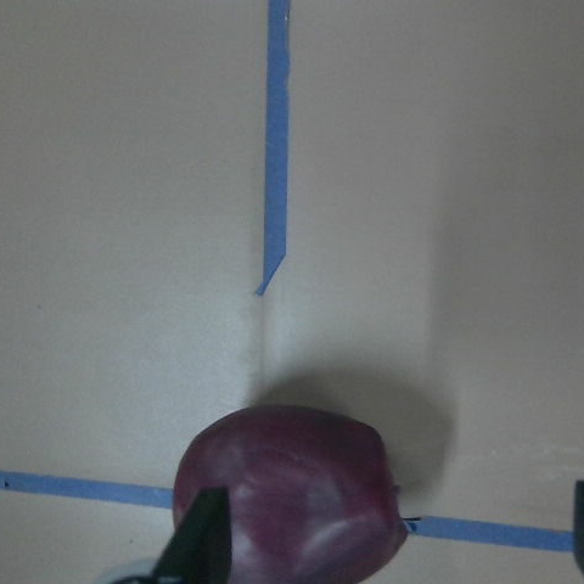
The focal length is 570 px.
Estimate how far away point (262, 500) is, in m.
0.20
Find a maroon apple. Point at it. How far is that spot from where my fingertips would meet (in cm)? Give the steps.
Where the fingertips would meet: at (398, 495), depth ~ 16.0 cm
Maroon apple: at (303, 471), depth ~ 19.8 cm
Ahead = object depth - fingertip depth = 19.8 - 16.0 = 3.8 cm
Right of the fingertips ~ -3.0 cm
Down from the fingertips ~ 0.5 cm
Distance = sqrt(ahead**2 + right**2 + down**2) = sqrt(3.8**2 + (-3.0)**2 + 0.5**2) = 4.9 cm
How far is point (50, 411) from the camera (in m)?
0.27
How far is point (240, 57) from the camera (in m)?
0.24
